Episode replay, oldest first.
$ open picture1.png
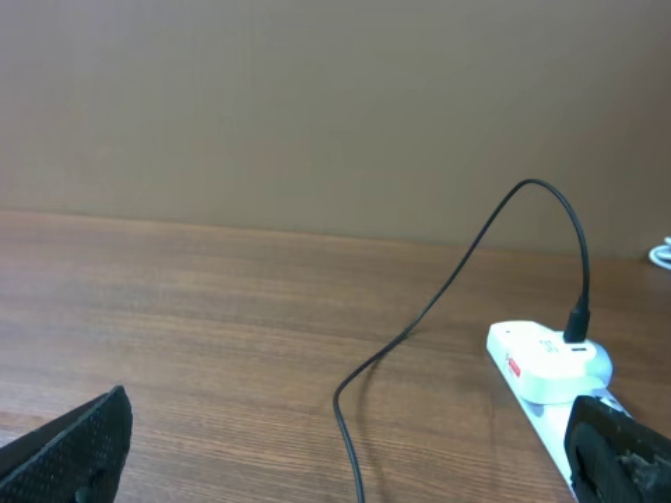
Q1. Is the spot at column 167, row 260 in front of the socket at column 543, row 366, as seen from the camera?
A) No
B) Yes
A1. A

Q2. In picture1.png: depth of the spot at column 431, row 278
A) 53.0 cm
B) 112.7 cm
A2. A

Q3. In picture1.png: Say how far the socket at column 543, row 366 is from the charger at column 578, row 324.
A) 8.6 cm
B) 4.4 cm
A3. B

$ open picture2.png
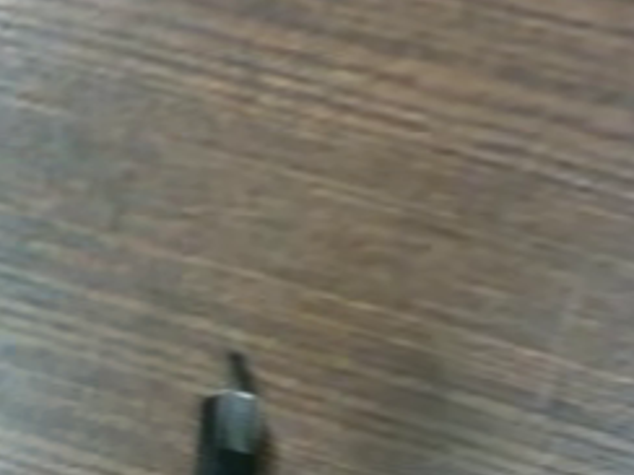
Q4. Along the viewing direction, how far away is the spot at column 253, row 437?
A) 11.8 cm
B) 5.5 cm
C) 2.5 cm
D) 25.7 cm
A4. A

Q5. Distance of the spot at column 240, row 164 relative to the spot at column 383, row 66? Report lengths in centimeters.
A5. 2.1 cm

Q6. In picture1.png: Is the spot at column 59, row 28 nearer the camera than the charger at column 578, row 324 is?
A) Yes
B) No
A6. B

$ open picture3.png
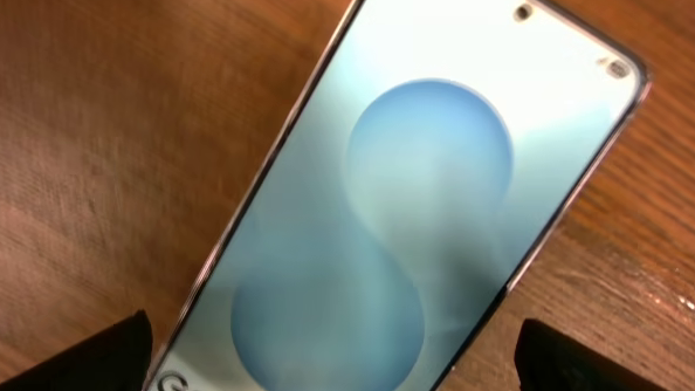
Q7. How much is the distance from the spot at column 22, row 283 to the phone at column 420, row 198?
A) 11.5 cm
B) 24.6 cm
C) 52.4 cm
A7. A

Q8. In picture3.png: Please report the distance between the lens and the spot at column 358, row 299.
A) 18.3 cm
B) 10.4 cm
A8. B

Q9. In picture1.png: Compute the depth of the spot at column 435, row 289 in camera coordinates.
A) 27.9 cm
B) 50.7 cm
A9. B

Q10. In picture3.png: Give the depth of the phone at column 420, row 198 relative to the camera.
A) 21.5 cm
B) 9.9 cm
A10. B

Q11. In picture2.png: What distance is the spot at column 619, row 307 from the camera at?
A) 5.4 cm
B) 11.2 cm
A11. B

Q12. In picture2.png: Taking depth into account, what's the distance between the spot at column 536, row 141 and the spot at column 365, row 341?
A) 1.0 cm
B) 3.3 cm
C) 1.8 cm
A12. B

